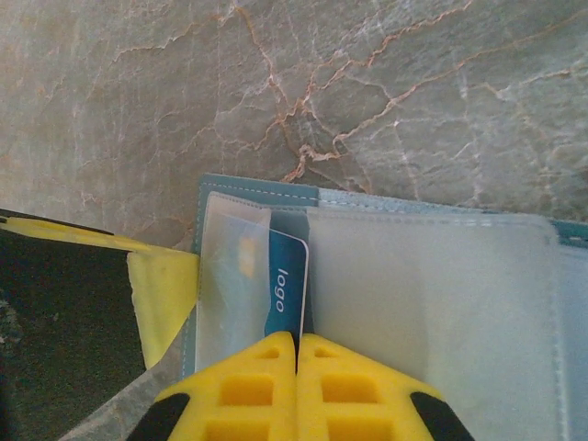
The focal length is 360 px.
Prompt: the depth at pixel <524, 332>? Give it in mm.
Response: 67 millimeters

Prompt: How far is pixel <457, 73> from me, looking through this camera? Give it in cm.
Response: 8.0 centimeters

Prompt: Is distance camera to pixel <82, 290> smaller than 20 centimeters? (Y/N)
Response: Y

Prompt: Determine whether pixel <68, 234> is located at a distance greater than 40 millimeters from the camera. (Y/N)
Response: Y

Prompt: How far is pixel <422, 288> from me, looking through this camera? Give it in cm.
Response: 7.9 centimeters

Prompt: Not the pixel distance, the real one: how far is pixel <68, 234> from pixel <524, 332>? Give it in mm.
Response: 119 millimeters

